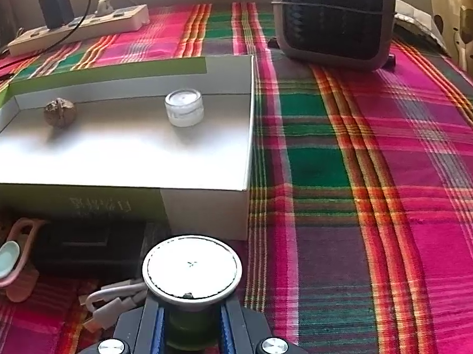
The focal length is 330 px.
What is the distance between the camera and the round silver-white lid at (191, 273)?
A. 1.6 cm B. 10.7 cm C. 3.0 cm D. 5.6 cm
B
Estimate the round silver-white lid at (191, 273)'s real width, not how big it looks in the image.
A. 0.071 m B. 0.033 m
B
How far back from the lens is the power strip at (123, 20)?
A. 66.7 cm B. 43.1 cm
B
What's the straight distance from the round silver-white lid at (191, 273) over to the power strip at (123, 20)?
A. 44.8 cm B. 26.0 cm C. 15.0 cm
A
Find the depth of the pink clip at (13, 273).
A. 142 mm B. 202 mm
A
